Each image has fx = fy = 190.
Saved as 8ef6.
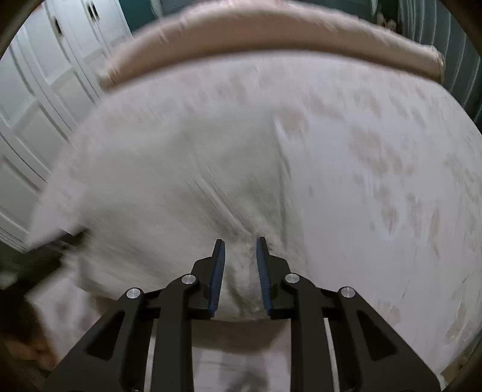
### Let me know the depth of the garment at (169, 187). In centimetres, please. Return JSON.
{"estimate_cm": 15.0}

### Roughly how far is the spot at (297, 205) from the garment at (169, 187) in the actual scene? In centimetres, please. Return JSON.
{"estimate_cm": 12.8}

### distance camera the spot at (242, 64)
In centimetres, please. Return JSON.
{"estimate_cm": 42.0}

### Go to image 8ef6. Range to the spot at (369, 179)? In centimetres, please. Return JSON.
{"estimate_cm": 18.7}

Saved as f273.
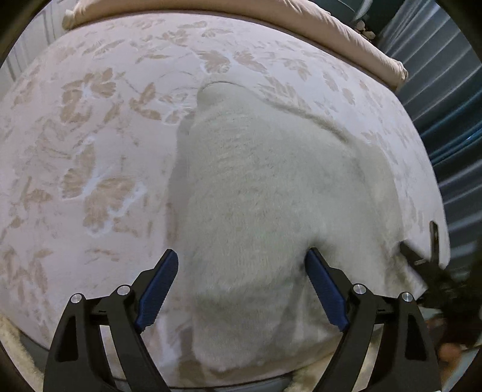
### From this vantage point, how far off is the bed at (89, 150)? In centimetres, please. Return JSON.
{"estimate_cm": 15.6}

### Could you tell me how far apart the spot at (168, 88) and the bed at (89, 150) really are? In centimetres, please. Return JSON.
{"estimate_cm": 13.7}

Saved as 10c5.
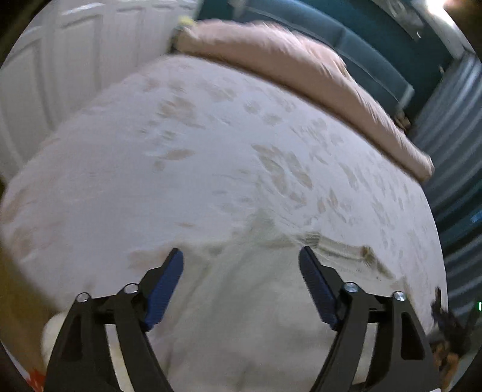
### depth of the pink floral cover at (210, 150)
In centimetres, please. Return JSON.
{"estimate_cm": 32.2}

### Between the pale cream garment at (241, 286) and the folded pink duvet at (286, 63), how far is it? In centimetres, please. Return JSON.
{"estimate_cm": 78.2}

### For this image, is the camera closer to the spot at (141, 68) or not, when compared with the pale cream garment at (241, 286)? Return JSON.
{"estimate": false}

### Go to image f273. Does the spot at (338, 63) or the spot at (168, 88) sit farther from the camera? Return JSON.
{"estimate": "spot at (338, 63)"}

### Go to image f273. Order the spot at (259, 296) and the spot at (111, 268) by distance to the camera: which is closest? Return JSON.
{"estimate": "spot at (259, 296)"}

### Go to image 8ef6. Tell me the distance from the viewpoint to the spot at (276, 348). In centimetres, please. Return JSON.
{"estimate_cm": 11.9}

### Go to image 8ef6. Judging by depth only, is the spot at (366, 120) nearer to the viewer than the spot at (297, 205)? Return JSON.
{"estimate": false}

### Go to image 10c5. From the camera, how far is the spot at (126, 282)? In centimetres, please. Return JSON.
{"estimate_cm": 17.0}

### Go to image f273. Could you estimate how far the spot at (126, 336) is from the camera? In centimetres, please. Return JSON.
{"estimate_cm": 4.2}

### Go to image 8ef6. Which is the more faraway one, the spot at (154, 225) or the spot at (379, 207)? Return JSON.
{"estimate": "spot at (379, 207)"}

